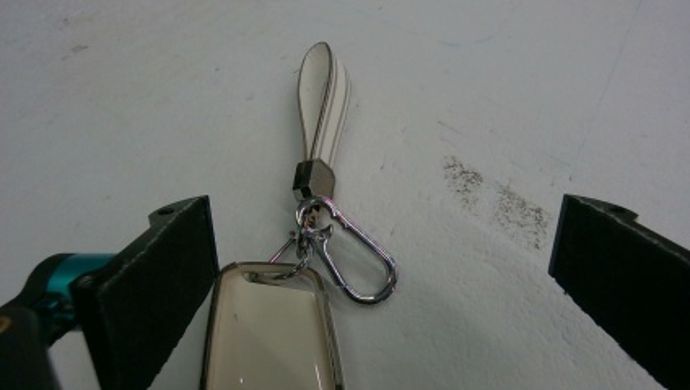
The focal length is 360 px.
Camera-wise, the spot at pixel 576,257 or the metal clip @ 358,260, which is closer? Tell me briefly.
The spot at pixel 576,257, I think.
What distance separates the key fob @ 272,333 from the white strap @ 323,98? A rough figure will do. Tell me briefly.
About 104 millimetres, straight-line.
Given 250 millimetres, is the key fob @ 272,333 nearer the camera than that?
Yep
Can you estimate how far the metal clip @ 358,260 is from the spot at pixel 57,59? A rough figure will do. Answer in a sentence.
That's roughly 201 millimetres.
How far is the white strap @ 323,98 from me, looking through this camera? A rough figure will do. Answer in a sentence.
Its depth is about 163 millimetres.
